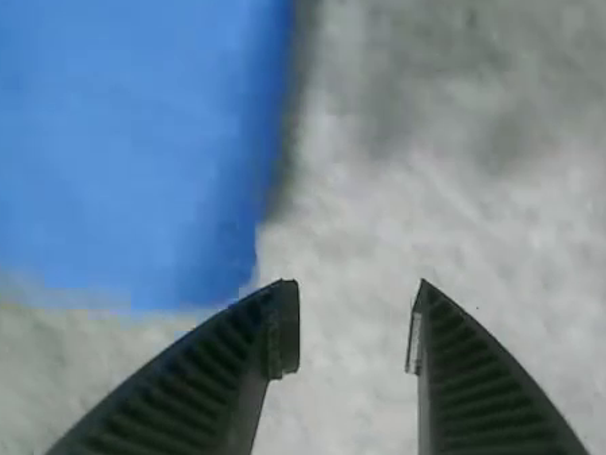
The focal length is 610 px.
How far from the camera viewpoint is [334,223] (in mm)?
159

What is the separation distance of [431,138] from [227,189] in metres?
0.050

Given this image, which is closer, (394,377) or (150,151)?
(150,151)

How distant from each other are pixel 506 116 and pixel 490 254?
0.038 m

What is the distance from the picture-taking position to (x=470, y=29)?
13.3 centimetres

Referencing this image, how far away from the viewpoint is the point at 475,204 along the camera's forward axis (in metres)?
0.153

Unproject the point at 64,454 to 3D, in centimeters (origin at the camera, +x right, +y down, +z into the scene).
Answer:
(-3.1, 2.9, 8.3)

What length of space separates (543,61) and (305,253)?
76 millimetres

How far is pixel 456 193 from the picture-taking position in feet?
0.498

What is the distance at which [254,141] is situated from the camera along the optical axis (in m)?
0.139

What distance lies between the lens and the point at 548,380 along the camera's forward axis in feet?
0.587

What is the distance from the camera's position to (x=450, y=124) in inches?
5.64

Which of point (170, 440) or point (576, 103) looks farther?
point (576, 103)

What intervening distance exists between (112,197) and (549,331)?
0.123 m

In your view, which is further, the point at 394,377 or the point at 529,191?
the point at 394,377

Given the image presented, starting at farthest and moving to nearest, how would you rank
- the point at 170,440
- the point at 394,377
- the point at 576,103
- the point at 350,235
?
the point at 394,377, the point at 350,235, the point at 576,103, the point at 170,440

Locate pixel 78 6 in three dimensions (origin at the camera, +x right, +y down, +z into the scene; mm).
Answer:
(-48, -47, 131)

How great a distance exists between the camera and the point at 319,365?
7.13 inches

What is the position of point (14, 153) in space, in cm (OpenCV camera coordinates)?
(-6.6, -1.7, 14.4)

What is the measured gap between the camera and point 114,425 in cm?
8.9

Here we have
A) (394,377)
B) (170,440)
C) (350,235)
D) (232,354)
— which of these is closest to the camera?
(170,440)

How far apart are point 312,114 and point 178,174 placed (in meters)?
0.034
